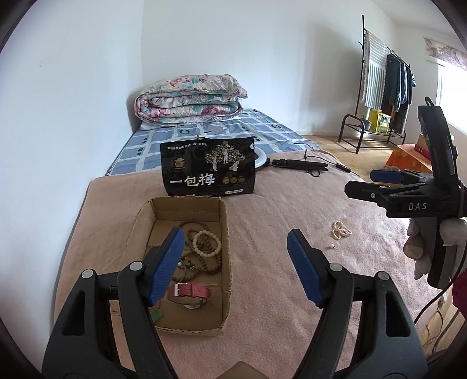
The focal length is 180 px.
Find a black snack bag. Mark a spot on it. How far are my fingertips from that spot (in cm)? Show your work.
Where the fingertips would meet: at (233, 230), depth ≈ 13.1 cm
Black snack bag: at (209, 170), depth ≈ 44.7 cm
Forward = object depth - fingertip depth = 44.7 - 13.1 = 31.6 cm
Right of the fingertips ≈ -6.2 cm
Down from the fingertips ≈ -6.7 cm
Straight-line distance = sqrt(forward^2 + right^2 + down^2) = sqrt(31.6^2 + (-6.2)^2 + (-6.7)^2) = 32.9 cm
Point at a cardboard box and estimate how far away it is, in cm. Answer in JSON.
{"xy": [225, 233], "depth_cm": 30.7}
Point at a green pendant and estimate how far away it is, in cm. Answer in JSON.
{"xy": [156, 315], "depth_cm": 20.3}
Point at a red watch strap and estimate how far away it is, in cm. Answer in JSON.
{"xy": [190, 291], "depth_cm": 20.1}
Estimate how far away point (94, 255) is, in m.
0.279
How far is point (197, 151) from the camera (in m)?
0.425
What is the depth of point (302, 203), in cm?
45.6
